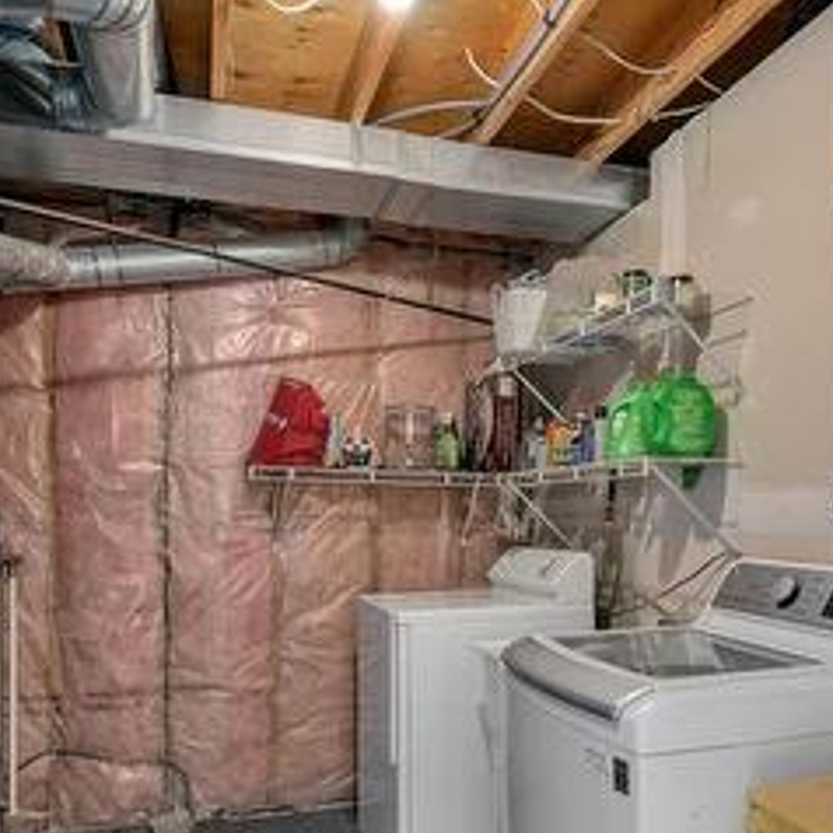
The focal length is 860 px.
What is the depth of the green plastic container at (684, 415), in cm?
242.0
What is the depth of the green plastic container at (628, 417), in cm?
248.2
